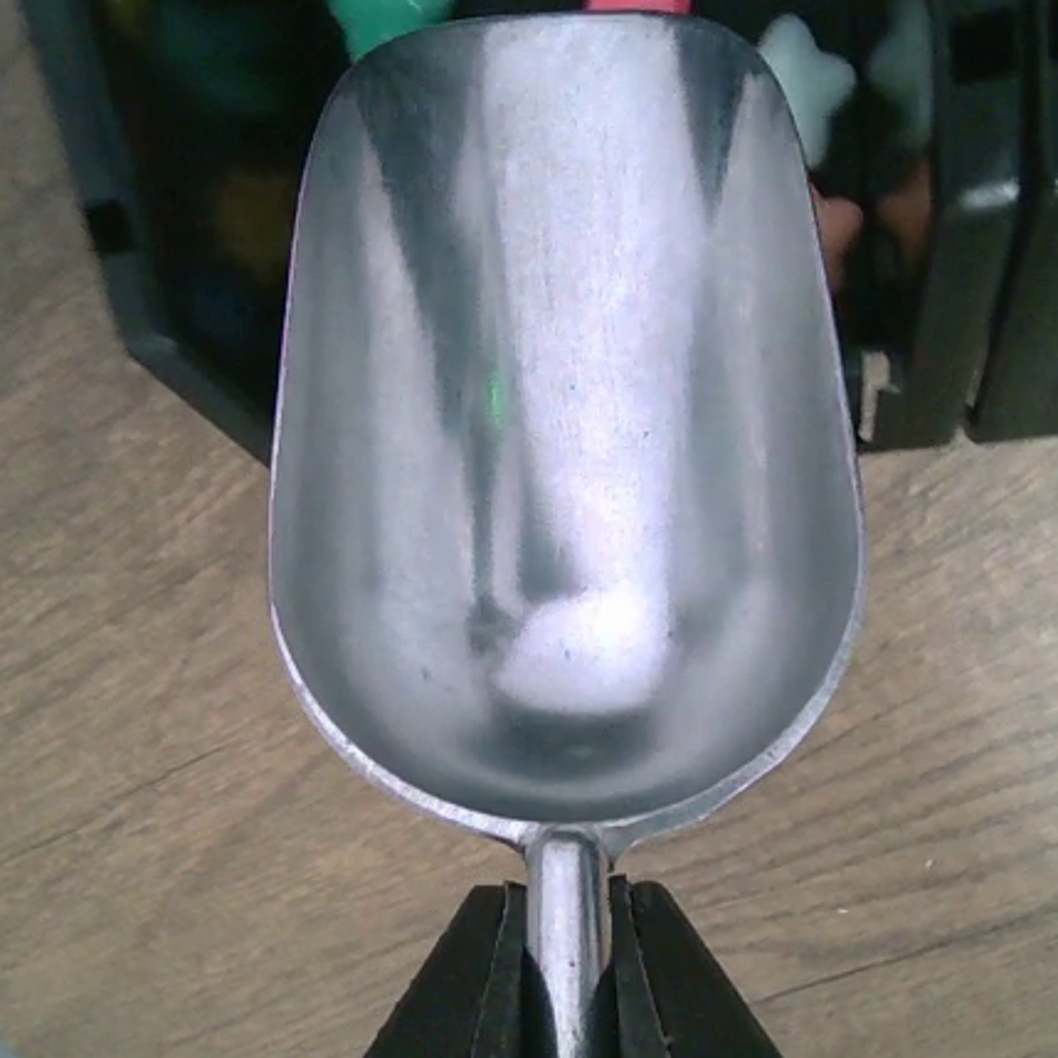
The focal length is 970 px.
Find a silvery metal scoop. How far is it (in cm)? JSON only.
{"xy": [568, 509], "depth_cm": 10.4}
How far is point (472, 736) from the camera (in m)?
0.097
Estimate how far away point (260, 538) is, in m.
0.239
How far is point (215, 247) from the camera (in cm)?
15.0
